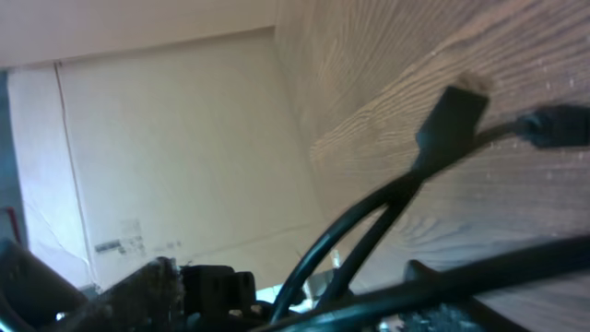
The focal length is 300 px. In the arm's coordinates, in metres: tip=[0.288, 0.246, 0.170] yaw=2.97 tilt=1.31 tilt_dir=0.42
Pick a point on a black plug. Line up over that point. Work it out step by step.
Black plug: at (554, 127)
Going straight down, the gripper lands: right of the image
Offset right in the image: about -0.044 m
Offset up in the image: about -0.043 m
Image right, in the arm's axes = (cos(yaw), sin(yaw)) = (cos(2.97), sin(2.97)) = (-0.985, 0.171)
Image up, in the arm's axes = (-sin(yaw), cos(yaw)) = (-0.171, -0.985)
Move = offset right * image right + offset up * image up = -0.044 * (-0.985, 0.171) + (-0.043) * (-0.171, -0.985) = (0.051, 0.035) m
Target = tip + move = (0.288, 0.246) + (0.051, 0.035) = (0.339, 0.281) m
Length of the move = sqrt(0.051^2 + 0.035^2) = 0.062 m
Lined up before the move (within 0.02 m)? 0.062 >= 0.02, so no
